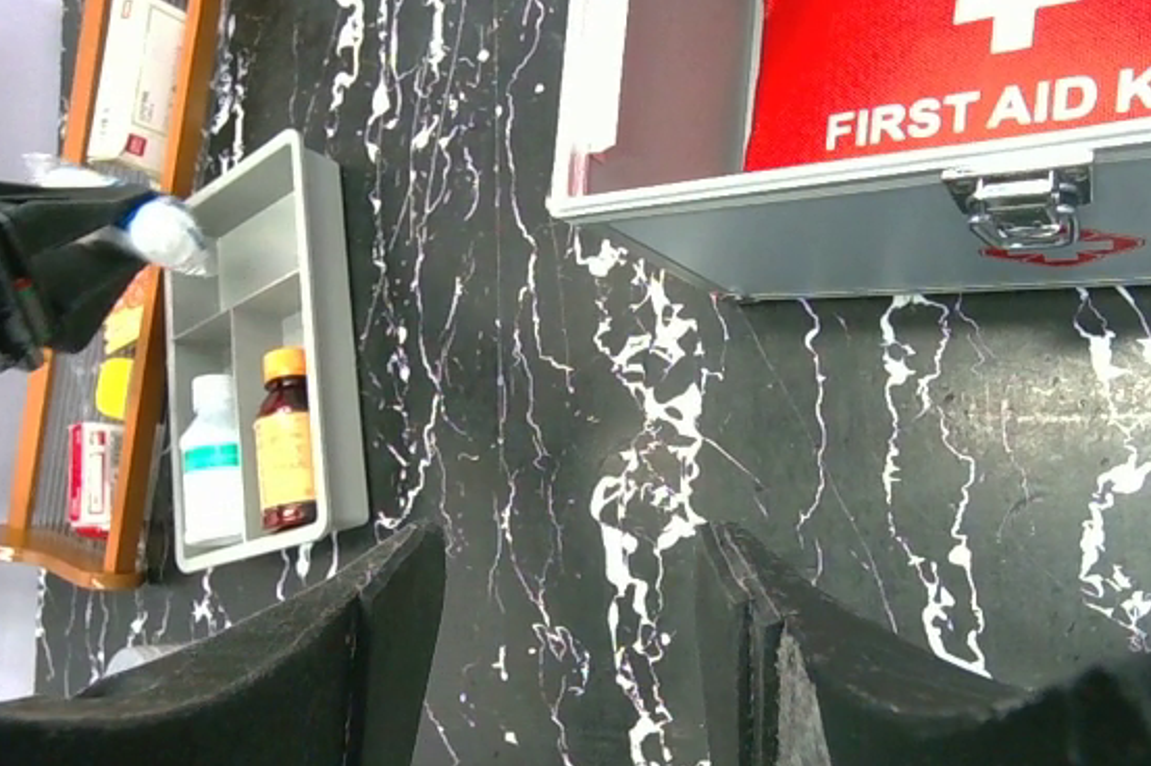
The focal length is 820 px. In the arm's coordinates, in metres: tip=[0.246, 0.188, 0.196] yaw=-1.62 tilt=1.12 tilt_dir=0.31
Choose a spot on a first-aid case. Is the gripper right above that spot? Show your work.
First-aid case: pixel (802, 115)
Spot straight below the gripper: (877, 539)
Gap right in the image ≈ -0.008 m
Gap up in the image ≈ 0.150 m
Image right, in the arm's axes = (cos(yaw), sin(yaw)) = (cos(-1.62), sin(-1.62)) = (-0.049, -0.999)
Image up, in the arm's axes = (-sin(yaw), cos(yaw)) = (0.999, -0.049)
Move = gap right · image right + gap up · image up = -0.008 · (-0.049, -0.999) + 0.150 · (0.999, -0.049) = (0.150, 0.001) m
New position = tip + move = (0.246, 0.188) + (0.150, 0.001) = (0.396, 0.189) m
Distance to move = √(0.150² + 0.001²) = 0.150 m
Lined up (within 0.02 m)? 0.150 ≥ 0.02, so no
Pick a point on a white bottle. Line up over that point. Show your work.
White bottle: pixel (209, 446)
Spot straight below the gripper: (877, 539)
Gap right in the image ≈ -0.365 m
Gap up in the image ≈ 0.056 m
Image right, in the arm's axes = (cos(yaw), sin(yaw)) = (cos(-1.62), sin(-1.62)) = (-0.049, -0.999)
Image up, in the arm's axes = (-sin(yaw), cos(yaw)) = (0.999, -0.049)
Move = gap right · image right + gap up · image up = -0.365 · (-0.049, -0.999) + 0.056 · (0.999, -0.049) = (0.074, 0.362) m
New position = tip + move = (0.246, 0.188) + (0.074, 0.362) = (0.320, 0.550) m
Distance to move = √(0.074² + 0.362²) = 0.369 m
Lined up before the move (within 0.02 m)? 0.369 ≥ 0.02, so no
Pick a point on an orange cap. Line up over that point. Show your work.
Orange cap: pixel (284, 363)
Spot straight below the gripper: (877, 539)
Gap right in the image ≈ -0.304 m
Gap up in the image ≈ 0.098 m
Image right, in the arm's axes = (cos(yaw), sin(yaw)) = (cos(-1.62), sin(-1.62)) = (-0.049, -0.999)
Image up, in the arm's axes = (-sin(yaw), cos(yaw)) = (0.999, -0.049)
Move = gap right · image right + gap up · image up = -0.304 · (-0.049, -0.999) + 0.098 · (0.999, -0.049) = (0.113, 0.299) m
New position = tip + move = (0.246, 0.188) + (0.113, 0.299) = (0.359, 0.487) m
Distance to move = √(0.113² + 0.299²) = 0.320 m
Lined up before the move (within 0.02 m)? 0.320 ≥ 0.02, so no
